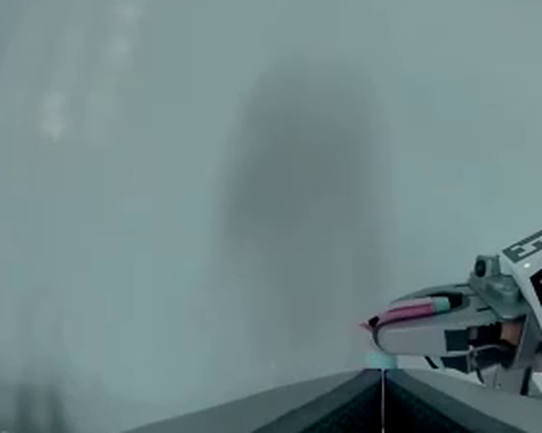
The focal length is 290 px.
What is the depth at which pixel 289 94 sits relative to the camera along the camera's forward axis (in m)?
0.43

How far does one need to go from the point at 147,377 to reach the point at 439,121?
2.195ft

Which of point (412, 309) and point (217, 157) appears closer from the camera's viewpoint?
point (412, 309)

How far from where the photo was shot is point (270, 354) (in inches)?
18.64

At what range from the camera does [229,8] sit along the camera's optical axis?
405mm

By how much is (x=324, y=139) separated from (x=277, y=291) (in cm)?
24.9

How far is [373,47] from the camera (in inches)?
17.39

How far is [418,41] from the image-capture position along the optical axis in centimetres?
45.2

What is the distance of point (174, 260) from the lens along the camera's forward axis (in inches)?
17.10

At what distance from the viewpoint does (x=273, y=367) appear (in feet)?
1.57

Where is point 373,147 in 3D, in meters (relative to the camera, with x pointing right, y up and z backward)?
(0.164, 0.118, -0.461)

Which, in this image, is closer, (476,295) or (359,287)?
(476,295)

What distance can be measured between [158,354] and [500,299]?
0.47 m

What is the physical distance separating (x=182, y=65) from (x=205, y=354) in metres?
0.42

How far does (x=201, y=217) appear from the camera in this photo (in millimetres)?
435

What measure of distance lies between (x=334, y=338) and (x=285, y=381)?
11.6 cm

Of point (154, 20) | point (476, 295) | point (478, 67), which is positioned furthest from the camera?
point (478, 67)

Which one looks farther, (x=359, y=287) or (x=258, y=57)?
(x=359, y=287)

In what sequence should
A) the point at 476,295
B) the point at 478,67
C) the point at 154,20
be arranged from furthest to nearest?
the point at 478,67 → the point at 154,20 → the point at 476,295

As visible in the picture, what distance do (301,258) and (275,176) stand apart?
0.13 metres

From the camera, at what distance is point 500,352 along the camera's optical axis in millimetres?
197

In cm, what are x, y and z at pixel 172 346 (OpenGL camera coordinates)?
(-15.8, -19.3, -44.6)

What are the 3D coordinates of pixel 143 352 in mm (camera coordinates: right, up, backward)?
(-203, -199, -439)
